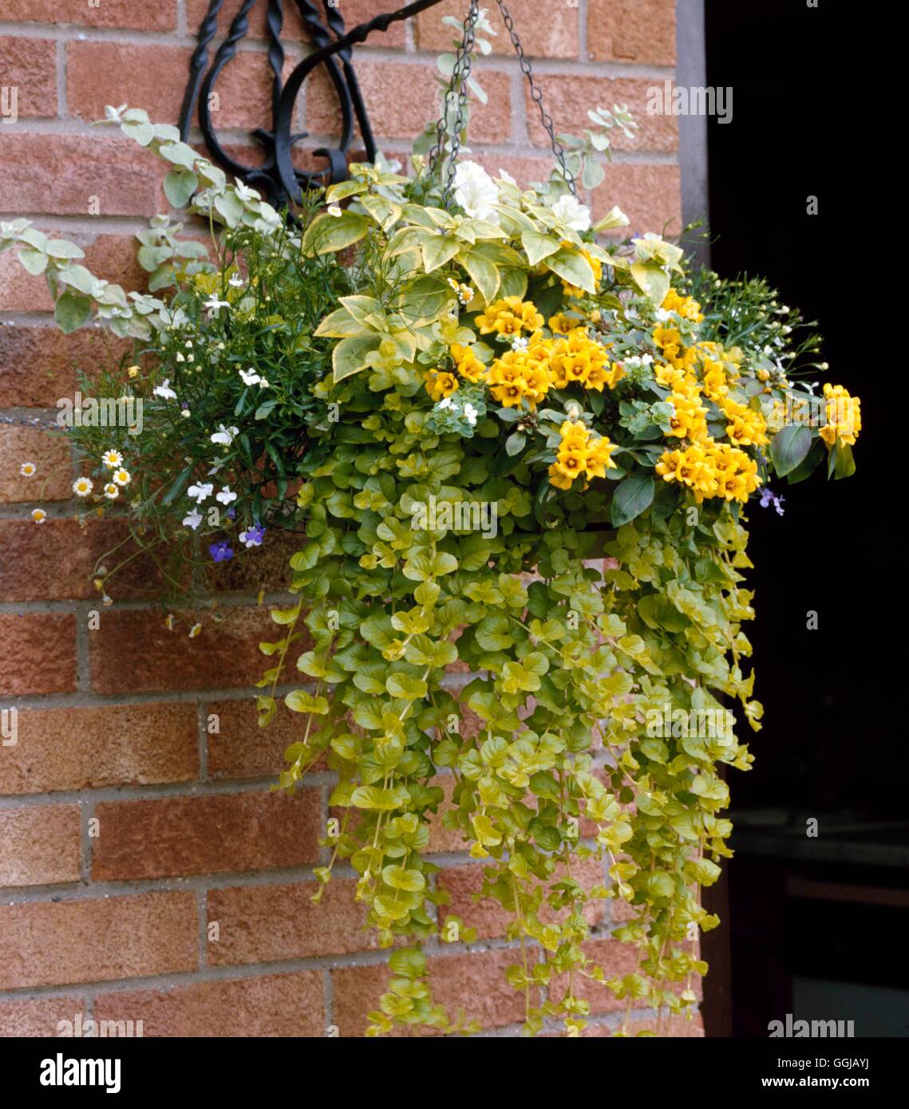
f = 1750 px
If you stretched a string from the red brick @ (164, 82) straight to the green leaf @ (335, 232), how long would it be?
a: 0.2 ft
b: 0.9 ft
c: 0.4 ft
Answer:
b
